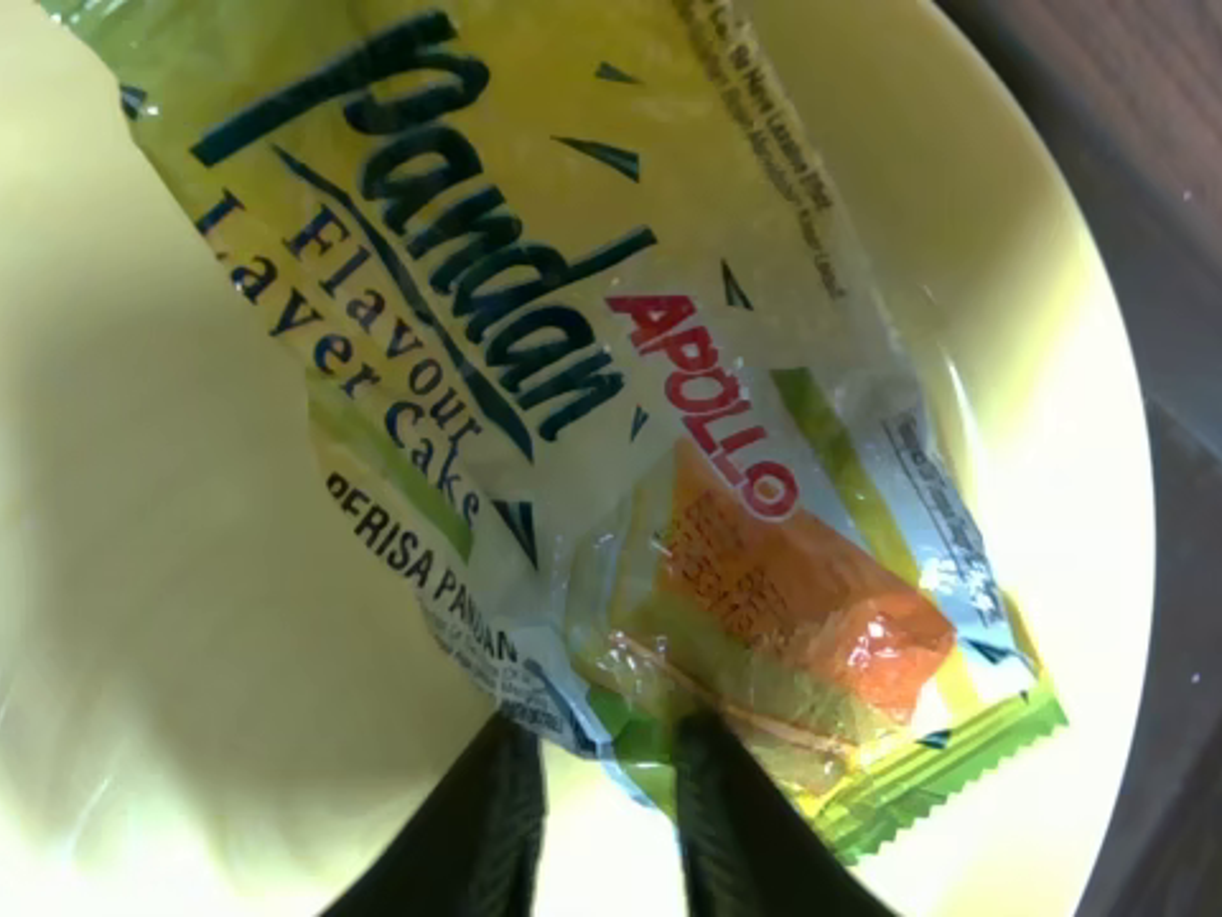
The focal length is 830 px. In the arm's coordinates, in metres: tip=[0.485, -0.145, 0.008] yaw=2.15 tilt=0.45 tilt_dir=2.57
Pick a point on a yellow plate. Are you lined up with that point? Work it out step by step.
Yellow plate: at (95, 729)
Going straight down, the gripper lands at: (552, 701)
Error right in the image: about -0.051 m
Error up in the image: about 0.008 m (as if seen from straight overhead; perspective puts the point's pixel below the landing spot)
Image right, in the arm's axes = (cos(yaw), sin(yaw)) = (cos(2.15), sin(2.15)) = (-0.547, 0.837)
Image up, in the arm's axes = (-sin(yaw), cos(yaw)) = (-0.837, -0.547)
Move = error right * image right + error up * image up = -0.051 * (-0.547, 0.837) + 0.008 * (-0.837, -0.547) = (0.021, -0.047) m
New position = tip + move = (0.485, -0.145) + (0.021, -0.047) = (0.506, -0.192) m
Length of the move = sqrt(0.021^2 + (-0.047)^2) = 0.051 m
Lined up (within 0.02 m)? 0.051 >= 0.02, so no
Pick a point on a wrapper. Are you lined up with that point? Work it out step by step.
Wrapper: at (507, 194)
Going straight down, the gripper lands at: (552, 701)
Error right in the image: about -0.011 m
Error up in the image: about 0.061 m
Image right, in the arm's axes = (cos(yaw), sin(yaw)) = (cos(2.15), sin(2.15)) = (-0.547, 0.837)
Image up, in the arm's axes = (-sin(yaw), cos(yaw)) = (-0.837, -0.547)
Move = error right * image right + error up * image up = -0.011 * (-0.547, 0.837) + 0.061 * (-0.837, -0.547) = (-0.045, -0.043) m
New position = tip + move = (0.485, -0.145) + (-0.045, -0.043) = (0.440, -0.188) m
Length of the move = sqrt((-0.045)^2 + (-0.043)^2) = 0.062 m
Lined up (within 0.02 m)? 0.062 >= 0.02, so no
